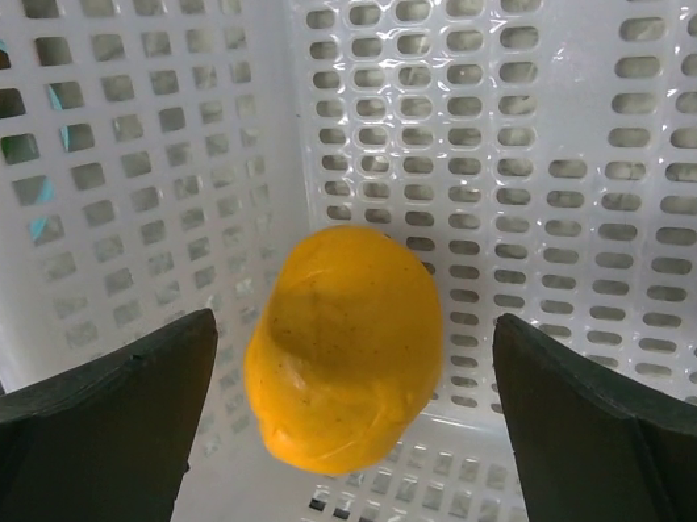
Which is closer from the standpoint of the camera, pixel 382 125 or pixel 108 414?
pixel 108 414

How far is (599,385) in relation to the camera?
89 millimetres

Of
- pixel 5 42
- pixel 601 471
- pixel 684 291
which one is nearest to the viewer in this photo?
pixel 601 471

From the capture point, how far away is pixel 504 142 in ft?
0.523

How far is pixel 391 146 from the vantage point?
174 mm

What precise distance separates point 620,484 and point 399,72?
0.131 metres

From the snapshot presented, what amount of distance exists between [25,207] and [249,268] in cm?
7.5

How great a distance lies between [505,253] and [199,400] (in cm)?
10.7

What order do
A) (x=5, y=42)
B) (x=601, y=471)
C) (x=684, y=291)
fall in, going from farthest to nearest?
(x=684, y=291) > (x=5, y=42) > (x=601, y=471)

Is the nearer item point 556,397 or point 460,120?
point 556,397

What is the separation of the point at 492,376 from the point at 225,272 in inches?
4.15

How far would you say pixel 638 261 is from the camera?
15.4 cm

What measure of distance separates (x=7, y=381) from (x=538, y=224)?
6.27 inches

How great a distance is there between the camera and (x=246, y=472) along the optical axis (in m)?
0.200

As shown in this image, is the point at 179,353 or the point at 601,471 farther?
the point at 179,353

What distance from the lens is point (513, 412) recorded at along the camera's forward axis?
0.126 metres

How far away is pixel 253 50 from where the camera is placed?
169 millimetres

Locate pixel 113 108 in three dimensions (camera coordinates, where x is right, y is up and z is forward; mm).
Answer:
(-63, 41, 140)

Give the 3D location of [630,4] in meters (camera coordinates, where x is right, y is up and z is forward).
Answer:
(0.073, 0.066, 0.129)

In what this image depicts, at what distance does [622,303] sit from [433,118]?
84 millimetres

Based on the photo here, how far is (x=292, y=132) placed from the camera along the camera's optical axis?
18.5cm

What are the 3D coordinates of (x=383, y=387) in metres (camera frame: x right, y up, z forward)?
(0.010, -0.036, 0.149)

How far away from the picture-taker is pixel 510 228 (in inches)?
6.65
